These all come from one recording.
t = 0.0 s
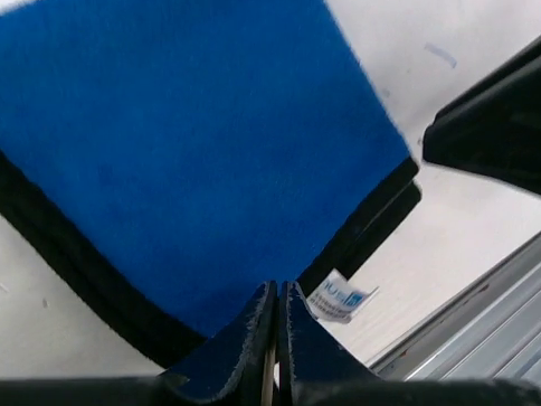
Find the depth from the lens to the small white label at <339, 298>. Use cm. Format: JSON {"answer_cm": 19.0}
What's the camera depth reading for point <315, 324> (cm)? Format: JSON {"answer_cm": 10.0}
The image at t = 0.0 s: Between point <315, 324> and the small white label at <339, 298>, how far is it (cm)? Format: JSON {"answer_cm": 9.3}
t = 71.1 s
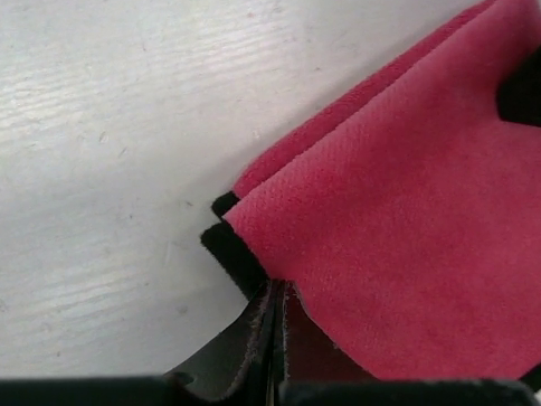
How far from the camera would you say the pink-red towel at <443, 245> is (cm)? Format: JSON {"answer_cm": 16.5}
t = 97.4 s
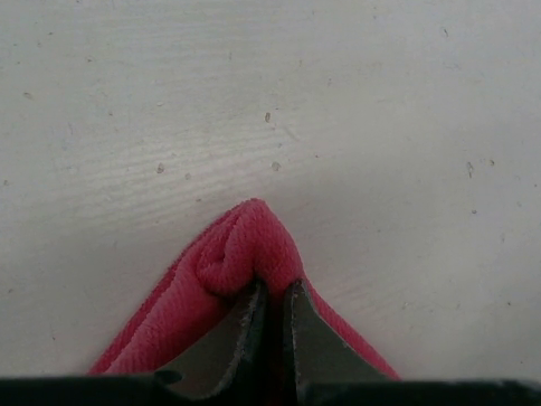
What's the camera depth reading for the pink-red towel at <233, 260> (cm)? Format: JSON {"answer_cm": 13.0}
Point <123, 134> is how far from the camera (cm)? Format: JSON {"answer_cm": 14.7}
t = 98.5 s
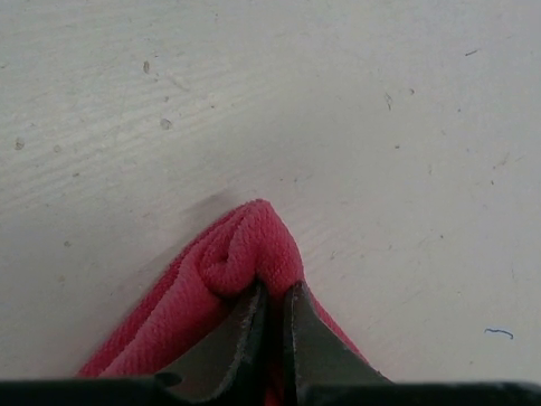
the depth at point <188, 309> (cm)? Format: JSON {"answer_cm": 12.9}
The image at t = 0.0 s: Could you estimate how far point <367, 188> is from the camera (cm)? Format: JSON {"answer_cm": 19.7}
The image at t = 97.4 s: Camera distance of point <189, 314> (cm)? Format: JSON {"answer_cm": 12.8}
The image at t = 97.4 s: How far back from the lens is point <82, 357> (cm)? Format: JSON {"answer_cm": 13.7}
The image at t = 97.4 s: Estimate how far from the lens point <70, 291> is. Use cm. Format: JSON {"answer_cm": 13.8}
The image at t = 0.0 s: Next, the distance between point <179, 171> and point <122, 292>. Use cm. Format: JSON {"answer_cm": 4.9}
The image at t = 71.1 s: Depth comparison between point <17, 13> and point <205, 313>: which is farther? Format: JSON {"answer": "point <205, 313>"}
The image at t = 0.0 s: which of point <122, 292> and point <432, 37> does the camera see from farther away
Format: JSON {"answer": "point <432, 37>"}
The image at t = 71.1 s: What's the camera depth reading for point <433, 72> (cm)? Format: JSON {"answer_cm": 14.8}
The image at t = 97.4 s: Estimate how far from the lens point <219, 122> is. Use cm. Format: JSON {"answer_cm": 15.8}
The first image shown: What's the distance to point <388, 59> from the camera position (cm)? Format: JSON {"answer_cm": 21.9}
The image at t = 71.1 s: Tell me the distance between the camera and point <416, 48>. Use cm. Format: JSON {"answer_cm": 15.9}
